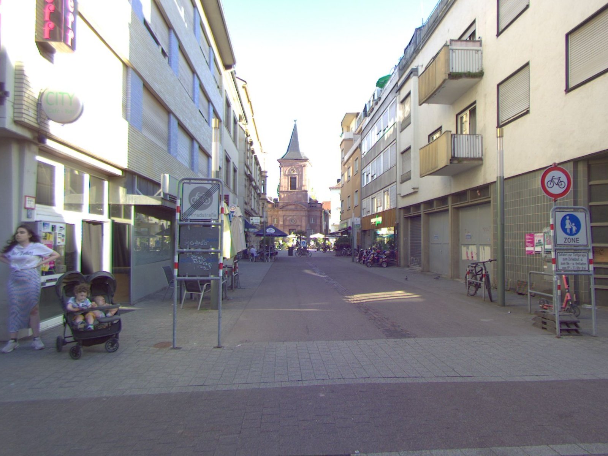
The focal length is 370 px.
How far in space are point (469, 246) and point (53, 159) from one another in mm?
14459

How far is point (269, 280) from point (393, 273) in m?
6.65

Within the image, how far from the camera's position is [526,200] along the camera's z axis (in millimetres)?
11059

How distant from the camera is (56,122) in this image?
21.4 ft

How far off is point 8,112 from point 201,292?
21.4 feet

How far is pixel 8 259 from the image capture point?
5563 mm

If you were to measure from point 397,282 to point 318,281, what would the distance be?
3.00 metres

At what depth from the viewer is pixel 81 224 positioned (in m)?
8.46

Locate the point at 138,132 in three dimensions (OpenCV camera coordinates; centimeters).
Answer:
(-439, -245, 1023)

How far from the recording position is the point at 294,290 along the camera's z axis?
11960mm

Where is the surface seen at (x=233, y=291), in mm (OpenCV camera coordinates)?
(-2106, 1836, 11365)

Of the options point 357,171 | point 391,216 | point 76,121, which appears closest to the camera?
point 76,121

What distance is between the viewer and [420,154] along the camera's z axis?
1608cm

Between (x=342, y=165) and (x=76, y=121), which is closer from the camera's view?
(x=76, y=121)

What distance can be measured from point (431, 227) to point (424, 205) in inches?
50.6

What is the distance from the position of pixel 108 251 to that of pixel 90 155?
2.53 meters

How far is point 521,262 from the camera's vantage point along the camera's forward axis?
1138cm

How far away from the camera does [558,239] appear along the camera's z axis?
6.38m

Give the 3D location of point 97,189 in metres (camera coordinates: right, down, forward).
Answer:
(-5.01, -0.90, 9.41)

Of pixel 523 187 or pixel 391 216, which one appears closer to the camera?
pixel 523 187

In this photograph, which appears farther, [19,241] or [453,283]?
[453,283]

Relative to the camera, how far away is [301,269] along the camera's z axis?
2043cm

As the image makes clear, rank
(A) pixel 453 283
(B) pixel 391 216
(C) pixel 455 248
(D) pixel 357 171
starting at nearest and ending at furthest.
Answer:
1. (A) pixel 453 283
2. (C) pixel 455 248
3. (B) pixel 391 216
4. (D) pixel 357 171
